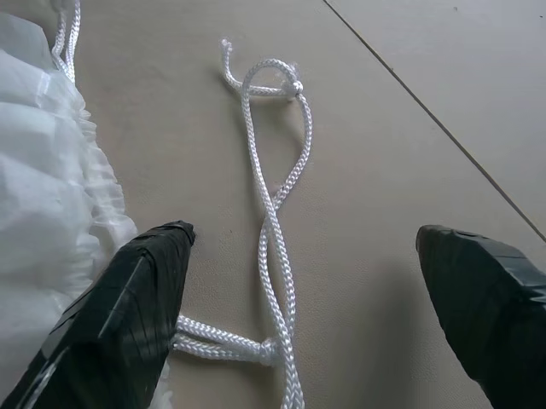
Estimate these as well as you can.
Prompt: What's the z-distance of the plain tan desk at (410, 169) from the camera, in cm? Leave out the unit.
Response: 13.7

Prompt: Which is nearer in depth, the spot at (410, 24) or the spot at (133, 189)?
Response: spot at (133, 189)

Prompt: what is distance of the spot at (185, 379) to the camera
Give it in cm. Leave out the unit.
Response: 8.7

